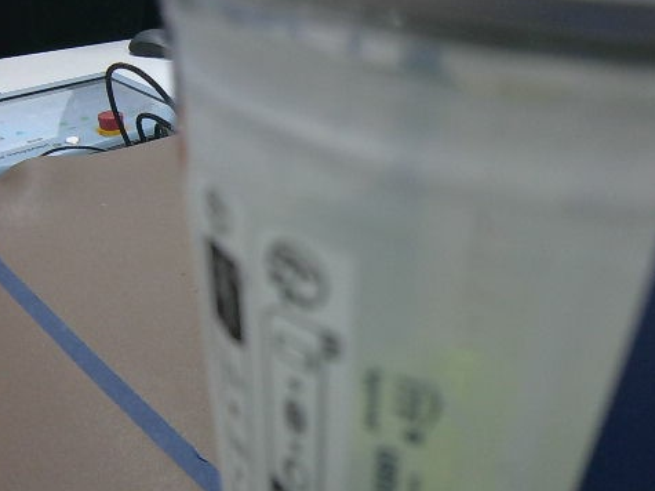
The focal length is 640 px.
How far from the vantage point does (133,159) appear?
534mm

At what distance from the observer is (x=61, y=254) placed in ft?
1.351

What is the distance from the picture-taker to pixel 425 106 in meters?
0.136

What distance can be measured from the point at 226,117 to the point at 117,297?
24.5 cm

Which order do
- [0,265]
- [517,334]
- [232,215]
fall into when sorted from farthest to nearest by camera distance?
1. [0,265]
2. [232,215]
3. [517,334]

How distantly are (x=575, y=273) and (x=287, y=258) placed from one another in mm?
63

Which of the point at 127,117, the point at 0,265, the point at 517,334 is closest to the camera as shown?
the point at 517,334

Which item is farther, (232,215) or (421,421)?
(232,215)

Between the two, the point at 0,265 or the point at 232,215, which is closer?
the point at 232,215

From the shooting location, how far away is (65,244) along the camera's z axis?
0.421 m

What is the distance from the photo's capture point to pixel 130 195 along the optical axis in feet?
1.585

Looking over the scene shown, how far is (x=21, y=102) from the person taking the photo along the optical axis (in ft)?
2.764

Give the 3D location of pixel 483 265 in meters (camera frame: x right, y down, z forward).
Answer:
(0.032, 0.004, 0.132)

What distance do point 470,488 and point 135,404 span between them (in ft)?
0.675

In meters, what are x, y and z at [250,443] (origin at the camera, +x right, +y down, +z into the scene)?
(-0.020, 0.051, 0.168)

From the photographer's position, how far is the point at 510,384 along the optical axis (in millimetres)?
136

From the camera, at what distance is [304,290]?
14.5cm

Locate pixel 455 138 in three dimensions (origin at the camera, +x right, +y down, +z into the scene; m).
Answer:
(0.027, -0.023, 0.133)

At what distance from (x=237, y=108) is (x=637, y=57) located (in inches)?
3.65

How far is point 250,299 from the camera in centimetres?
15.8

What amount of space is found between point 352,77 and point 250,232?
4.4cm

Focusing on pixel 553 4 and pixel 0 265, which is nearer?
pixel 553 4

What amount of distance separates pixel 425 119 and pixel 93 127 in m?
0.718
